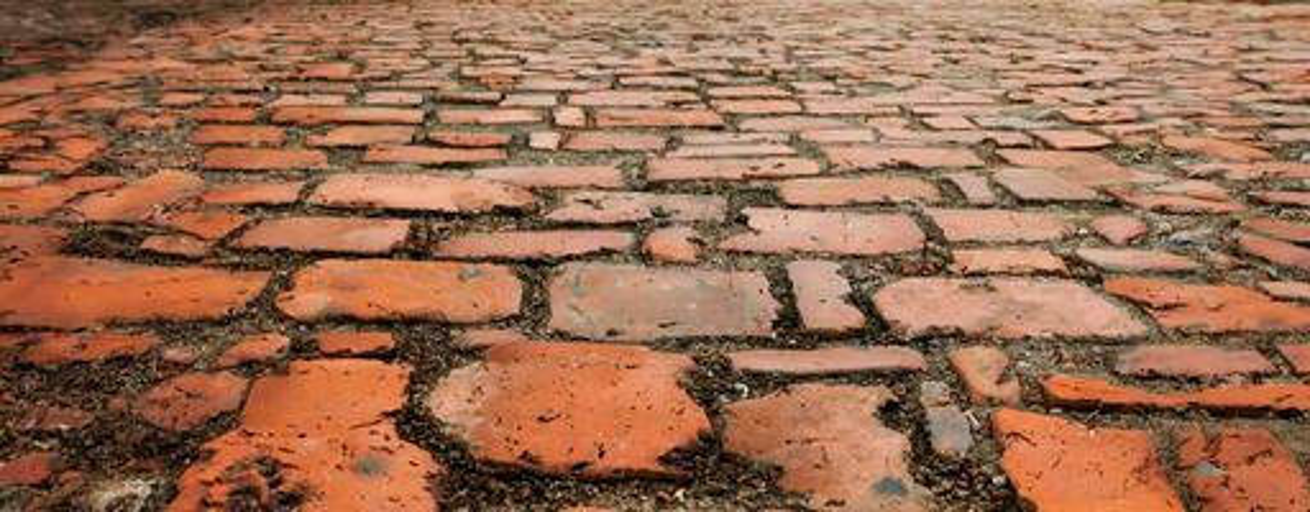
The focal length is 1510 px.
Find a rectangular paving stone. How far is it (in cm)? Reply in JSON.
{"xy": [1001, 308], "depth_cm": 118.5}
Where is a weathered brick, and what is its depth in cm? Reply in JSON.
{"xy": [566, 413], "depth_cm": 102.1}
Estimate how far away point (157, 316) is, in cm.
114.5
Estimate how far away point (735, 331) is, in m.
1.144
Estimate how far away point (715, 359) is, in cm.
109.9
